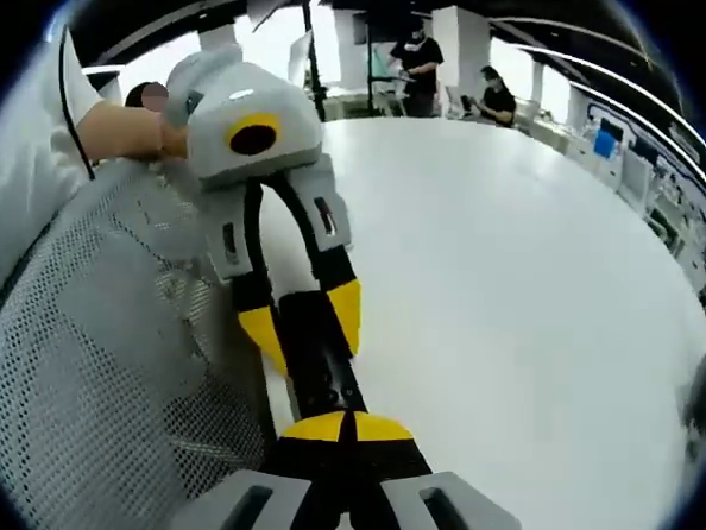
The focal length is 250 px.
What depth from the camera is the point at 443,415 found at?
0.429 feet

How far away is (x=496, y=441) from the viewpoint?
0.11 metres

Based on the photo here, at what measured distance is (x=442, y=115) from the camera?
8.259ft

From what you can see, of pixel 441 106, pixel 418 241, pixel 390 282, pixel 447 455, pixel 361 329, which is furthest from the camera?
pixel 441 106

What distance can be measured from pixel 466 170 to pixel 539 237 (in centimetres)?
19.8

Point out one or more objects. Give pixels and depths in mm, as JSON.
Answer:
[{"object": "remote", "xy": [316, 360], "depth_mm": 147}]

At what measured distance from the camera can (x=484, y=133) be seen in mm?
687

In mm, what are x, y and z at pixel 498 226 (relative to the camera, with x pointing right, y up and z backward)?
(184, 53, -278)

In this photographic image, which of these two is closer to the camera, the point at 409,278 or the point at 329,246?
the point at 329,246

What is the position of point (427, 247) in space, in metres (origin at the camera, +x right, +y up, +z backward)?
(0.075, 0.018, -0.246)

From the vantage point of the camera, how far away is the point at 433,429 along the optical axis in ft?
0.41

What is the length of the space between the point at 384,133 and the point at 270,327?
0.59 meters

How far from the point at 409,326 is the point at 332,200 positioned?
0.11 m

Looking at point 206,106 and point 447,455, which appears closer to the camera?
point 206,106

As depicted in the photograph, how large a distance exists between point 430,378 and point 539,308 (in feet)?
0.44

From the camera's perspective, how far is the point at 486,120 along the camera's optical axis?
6.250 ft

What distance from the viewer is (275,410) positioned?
13.5 centimetres

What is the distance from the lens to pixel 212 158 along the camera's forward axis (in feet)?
0.34
